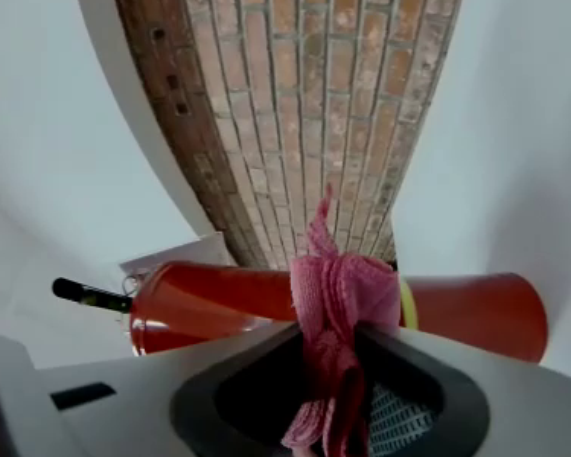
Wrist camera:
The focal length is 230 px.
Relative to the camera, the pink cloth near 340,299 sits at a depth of 100 millimetres.
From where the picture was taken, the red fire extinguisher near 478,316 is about 148 millimetres away.
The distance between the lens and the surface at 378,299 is 103 millimetres.
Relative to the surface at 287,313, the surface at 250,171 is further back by 541 millimetres.
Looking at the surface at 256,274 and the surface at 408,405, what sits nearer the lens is the surface at 408,405.
